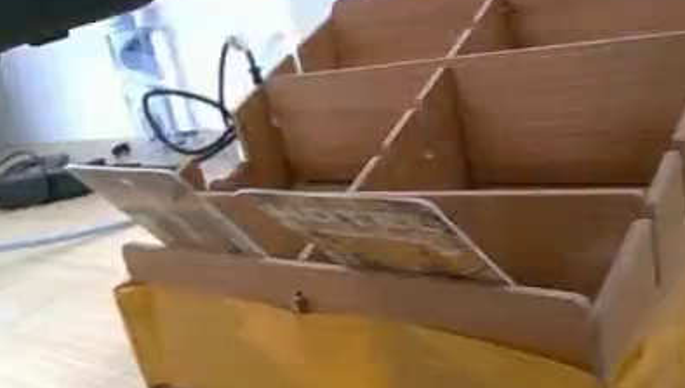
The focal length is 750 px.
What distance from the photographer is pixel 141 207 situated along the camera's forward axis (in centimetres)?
24.8

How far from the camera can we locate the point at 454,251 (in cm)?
16.7

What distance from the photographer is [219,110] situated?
805 mm

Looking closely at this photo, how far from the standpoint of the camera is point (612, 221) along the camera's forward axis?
180 millimetres

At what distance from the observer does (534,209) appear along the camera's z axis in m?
0.192

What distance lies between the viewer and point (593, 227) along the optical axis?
0.606 feet

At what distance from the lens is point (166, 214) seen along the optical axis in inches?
9.50
